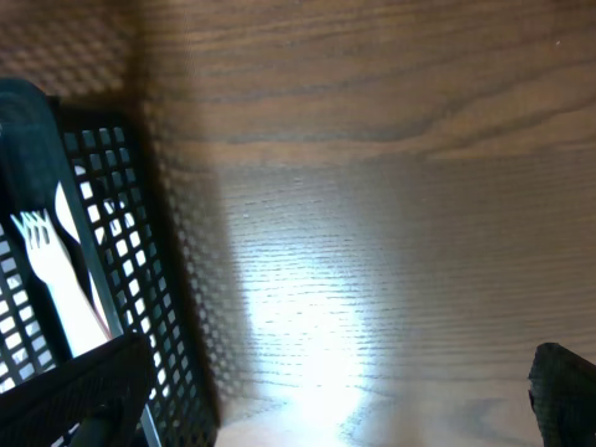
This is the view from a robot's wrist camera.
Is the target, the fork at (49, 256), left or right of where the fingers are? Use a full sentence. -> Relative to my fingers, the fork at (49, 256) is on my left.
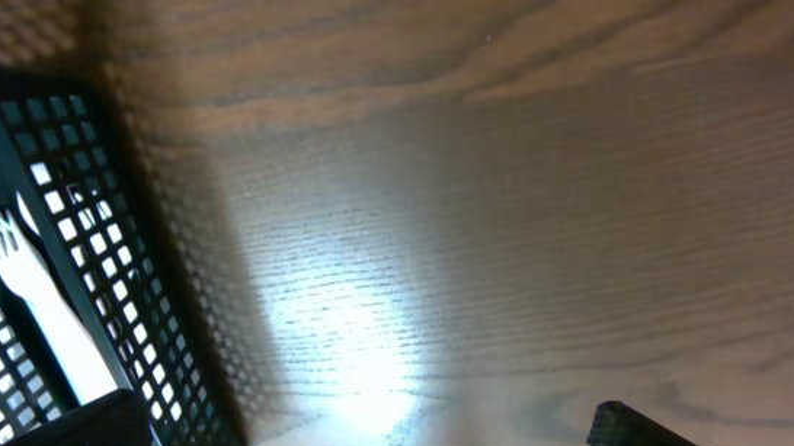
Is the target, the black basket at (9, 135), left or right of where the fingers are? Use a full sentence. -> Relative to my fingers, the black basket at (9, 135) is on my left.
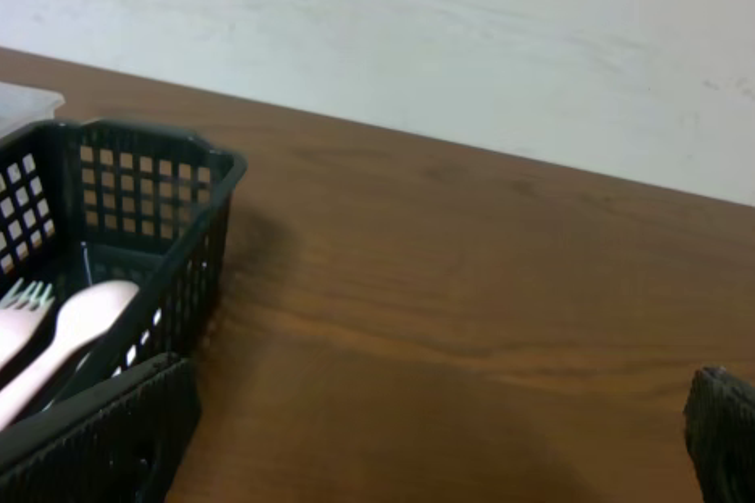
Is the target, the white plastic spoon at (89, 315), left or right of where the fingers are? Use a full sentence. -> Relative to my fingers, the white plastic spoon at (89, 315) is on my left.
